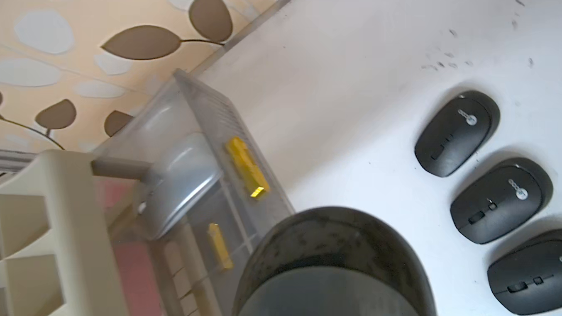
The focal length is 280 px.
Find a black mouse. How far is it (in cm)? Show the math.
Location: (464, 122)
Opposite edges: (437, 113), (475, 151)
Size in pixels = √((475 − 437)² + (151 − 113)²) = 54 px
True size ≈ 5.5 cm
Distance from the camera = focal length × true size ÷ size in pixels = 280 × 5.5 ÷ 54 = 28.5 cm
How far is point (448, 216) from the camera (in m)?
0.318
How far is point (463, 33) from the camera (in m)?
0.331
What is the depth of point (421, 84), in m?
0.344
